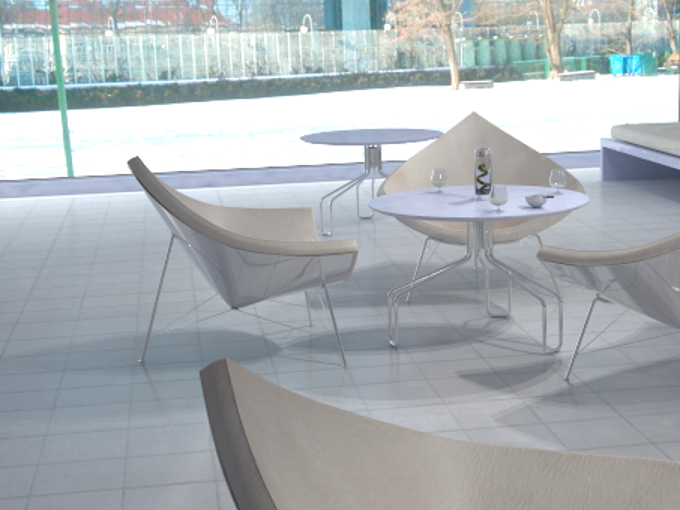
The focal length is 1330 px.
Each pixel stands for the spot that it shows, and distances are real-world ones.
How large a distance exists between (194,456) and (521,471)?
1.72 meters

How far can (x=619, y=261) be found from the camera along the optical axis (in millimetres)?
4066

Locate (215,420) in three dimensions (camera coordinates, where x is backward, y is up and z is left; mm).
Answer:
(-1881, -235, 176)

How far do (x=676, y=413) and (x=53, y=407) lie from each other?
2.01 meters

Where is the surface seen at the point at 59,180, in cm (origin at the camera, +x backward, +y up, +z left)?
(-965, 53, 201)

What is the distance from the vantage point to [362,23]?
1135cm

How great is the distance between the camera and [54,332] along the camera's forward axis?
545 centimetres

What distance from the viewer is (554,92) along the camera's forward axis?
11669 mm

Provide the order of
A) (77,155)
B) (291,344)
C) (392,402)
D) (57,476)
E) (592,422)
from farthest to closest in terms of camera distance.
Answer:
(77,155), (291,344), (392,402), (592,422), (57,476)

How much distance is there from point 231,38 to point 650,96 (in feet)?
12.2

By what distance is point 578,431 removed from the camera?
392 centimetres

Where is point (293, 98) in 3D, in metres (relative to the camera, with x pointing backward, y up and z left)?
(-11.38, 1.33, 0.39)

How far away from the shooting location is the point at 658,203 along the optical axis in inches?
325

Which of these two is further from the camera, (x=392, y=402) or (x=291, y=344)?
(x=291, y=344)

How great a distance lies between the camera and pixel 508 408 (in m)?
4.17

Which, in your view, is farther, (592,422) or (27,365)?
(27,365)

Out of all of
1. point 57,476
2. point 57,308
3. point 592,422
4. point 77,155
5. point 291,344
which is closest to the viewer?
point 57,476

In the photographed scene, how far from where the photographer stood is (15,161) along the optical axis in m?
11.2

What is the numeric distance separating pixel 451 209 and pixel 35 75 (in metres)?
7.06

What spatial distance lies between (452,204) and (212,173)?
5.09 meters

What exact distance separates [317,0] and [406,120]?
1.26 meters

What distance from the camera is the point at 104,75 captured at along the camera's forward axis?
1116 cm

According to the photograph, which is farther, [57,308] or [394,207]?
[57,308]
